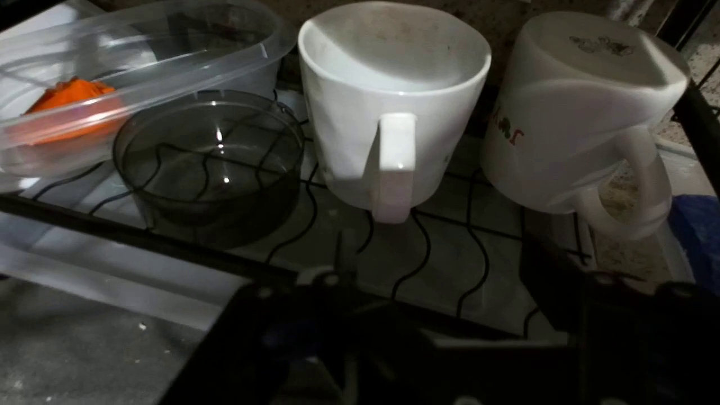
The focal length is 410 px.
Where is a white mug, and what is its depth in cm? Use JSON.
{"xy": [396, 58], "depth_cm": 26.8}
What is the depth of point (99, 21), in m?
0.35
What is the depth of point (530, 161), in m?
0.26
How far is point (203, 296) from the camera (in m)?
0.23
